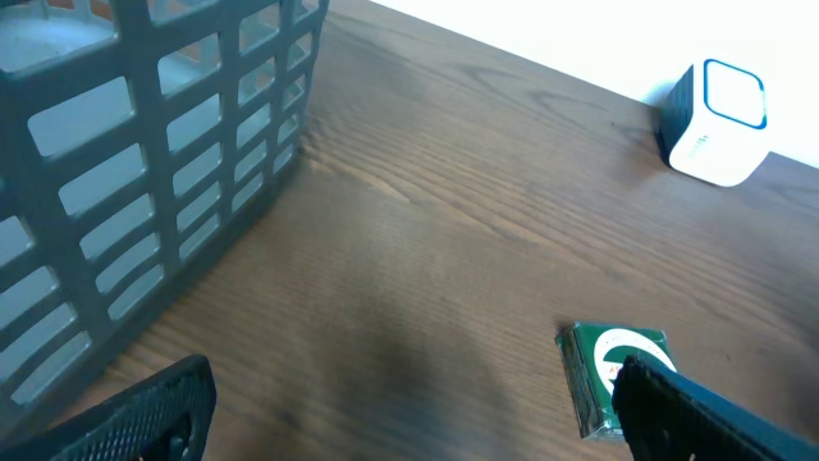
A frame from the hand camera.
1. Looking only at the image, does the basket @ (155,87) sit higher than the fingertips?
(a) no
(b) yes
(b)
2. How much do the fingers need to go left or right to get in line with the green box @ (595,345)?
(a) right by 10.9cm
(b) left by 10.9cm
(a)
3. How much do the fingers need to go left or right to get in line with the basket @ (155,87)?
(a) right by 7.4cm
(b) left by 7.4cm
(b)
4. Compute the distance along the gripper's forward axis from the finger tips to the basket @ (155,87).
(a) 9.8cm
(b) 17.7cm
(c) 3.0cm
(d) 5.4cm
(d)
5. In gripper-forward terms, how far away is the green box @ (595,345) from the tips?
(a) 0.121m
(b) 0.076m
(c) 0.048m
(a)
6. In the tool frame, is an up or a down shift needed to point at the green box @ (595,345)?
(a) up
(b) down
(b)
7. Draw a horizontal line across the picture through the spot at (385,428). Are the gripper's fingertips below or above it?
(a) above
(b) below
(a)
